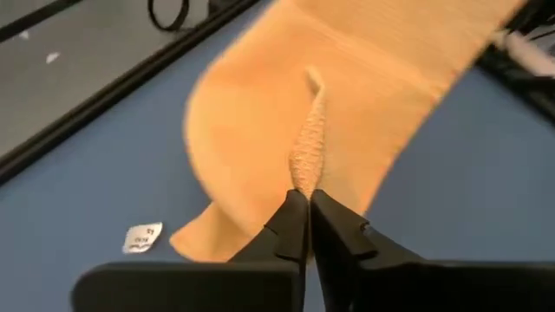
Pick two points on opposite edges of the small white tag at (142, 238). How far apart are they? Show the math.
Actual span ≈ 3.4 cm
Edges: (141, 225), (144, 251)
Span in the image = √((144 - 141)² + (251 - 225)²) = 26 px
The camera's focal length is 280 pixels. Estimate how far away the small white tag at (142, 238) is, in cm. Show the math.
Depth = focal length × actual span / span in the image = 280 × 3.4 / 26 = 36.6 cm
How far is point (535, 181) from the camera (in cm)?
52.6
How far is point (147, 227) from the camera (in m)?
0.360
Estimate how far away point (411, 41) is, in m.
0.198
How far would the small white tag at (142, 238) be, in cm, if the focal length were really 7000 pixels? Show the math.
Depth = focal length × actual span / span in the image = 7000 × 3.4 / 26 = 915.4 cm
